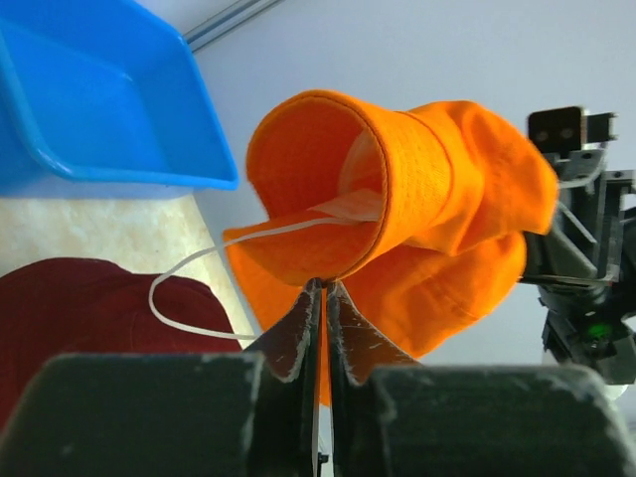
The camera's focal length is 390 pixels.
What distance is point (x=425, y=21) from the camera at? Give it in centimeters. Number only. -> 68.8
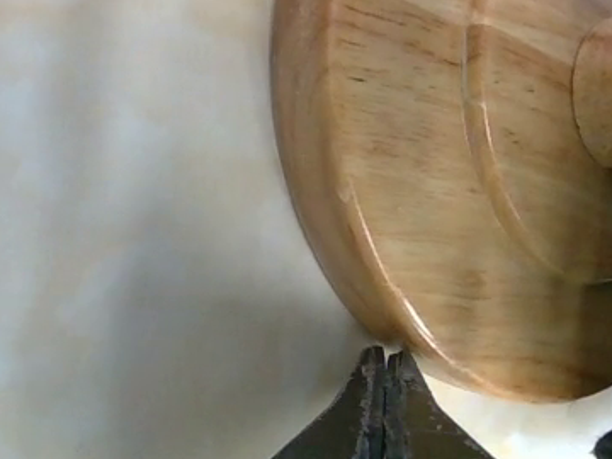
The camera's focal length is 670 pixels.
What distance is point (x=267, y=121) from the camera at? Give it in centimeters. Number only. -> 13.7
